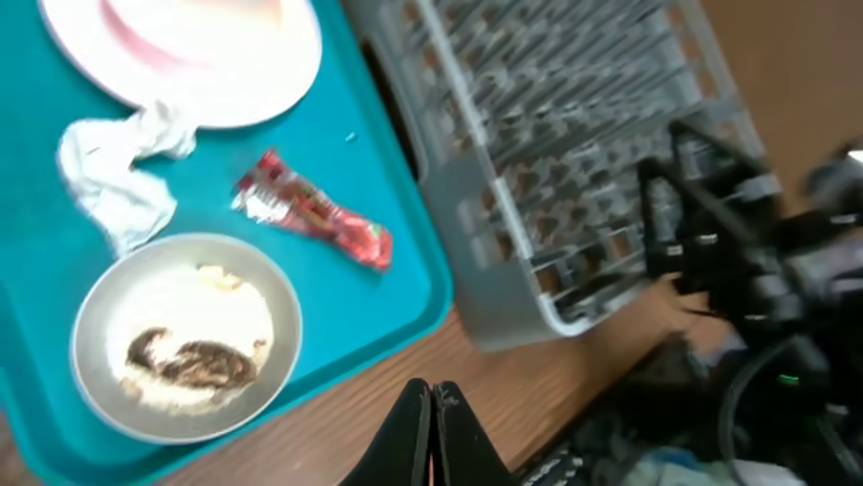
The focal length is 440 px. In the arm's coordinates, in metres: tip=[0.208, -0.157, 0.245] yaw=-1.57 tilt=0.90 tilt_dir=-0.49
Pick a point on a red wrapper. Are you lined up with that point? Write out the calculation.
Red wrapper: at (279, 200)
Spot straight below the gripper: (251, 386)
Offset right in the picture ≈ 0.006 m
Offset up in the picture ≈ 0.137 m
Picture right, in the arm's axes = (cos(yaw), sin(yaw)) = (cos(-1.57), sin(-1.57)) = (0.001, -1.000)
Picture up, in the arm's axes = (-sin(yaw), cos(yaw)) = (1.000, 0.001)
Move = offset right × picture right + offset up × picture up = 0.006 × (0.001, -1.000) + 0.137 × (1.000, 0.001) = (0.137, -0.006) m
Target = tip + move = (0.208, -0.157) + (0.137, -0.006) = (0.345, -0.163) m
Length of the move = √(0.137² + (-0.006)²) = 0.137 m
Lined up (within 0.02 m)? 0.137 ≥ 0.02, so no
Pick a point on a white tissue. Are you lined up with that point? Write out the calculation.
White tissue: at (122, 195)
Spot straight below the gripper: (251, 386)
Offset right in the picture ≈ -0.093 m
Offset up in the picture ≈ 0.117 m
Picture right, in the arm's axes = (cos(yaw), sin(yaw)) = (cos(-1.57), sin(-1.57)) = (0.001, -1.000)
Picture up, in the arm's axes = (-sin(yaw), cos(yaw)) = (1.000, 0.001)
Move = offset right × picture right + offset up × picture up = -0.093 × (0.001, -1.000) + 0.117 × (1.000, 0.001) = (0.117, 0.093) m
Target = tip + move = (0.208, -0.157) + (0.117, 0.093) = (0.325, -0.064) m
Length of the move = √(0.117² + 0.093²) = 0.149 m
Lined up (within 0.02 m)? 0.149 ≥ 0.02, so no
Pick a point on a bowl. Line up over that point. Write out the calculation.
Bowl: at (196, 249)
Spot straight below the gripper: (251, 386)
Offset right in the picture ≈ -0.045 m
Offset up in the picture ≈ 0.086 m
Picture right, in the arm's axes = (cos(yaw), sin(yaw)) = (cos(-1.57), sin(-1.57)) = (0.001, -1.000)
Picture up, in the arm's axes = (-sin(yaw), cos(yaw)) = (1.000, 0.001)
Move = offset right × picture right + offset up × picture up = -0.045 × (0.001, -1.000) + 0.086 × (1.000, 0.001) = (0.086, 0.045) m
Target = tip + move = (0.208, -0.157) + (0.086, 0.045) = (0.294, -0.112) m
Length of the move = √(0.086² + 0.045²) = 0.097 m
Lined up before the move (within 0.02 m)? 0.097 ≥ 0.02, so no
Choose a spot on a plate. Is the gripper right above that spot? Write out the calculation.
Plate: at (232, 96)
Spot straight below the gripper: (251, 386)
Offset right in the picture ≈ -0.039 m
Offset up in the picture ≈ 0.212 m
Picture right, in the arm's axes = (cos(yaw), sin(yaw)) = (cos(-1.57), sin(-1.57)) = (0.001, -1.000)
Picture up, in the arm's axes = (-sin(yaw), cos(yaw)) = (1.000, 0.001)
Move = offset right × picture right + offset up × picture up = -0.039 × (0.001, -1.000) + 0.212 × (1.000, 0.001) = (0.212, 0.039) m
Target = tip + move = (0.208, -0.157) + (0.212, 0.039) = (0.420, -0.118) m
Length of the move = √(0.212² + 0.039²) = 0.216 m
Lined up (within 0.02 m)? 0.216 ≥ 0.02, so no
